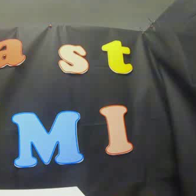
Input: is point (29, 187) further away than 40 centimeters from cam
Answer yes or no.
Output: yes
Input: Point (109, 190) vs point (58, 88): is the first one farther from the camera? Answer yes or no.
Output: no
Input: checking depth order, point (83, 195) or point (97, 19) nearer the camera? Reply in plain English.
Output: Between point (83, 195) and point (97, 19), the one closer to the camera is point (83, 195).
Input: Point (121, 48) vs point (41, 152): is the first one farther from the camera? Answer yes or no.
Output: yes
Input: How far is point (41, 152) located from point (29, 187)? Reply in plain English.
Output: Straight-line distance, point (41, 152) to point (29, 187): 21.7 centimeters.
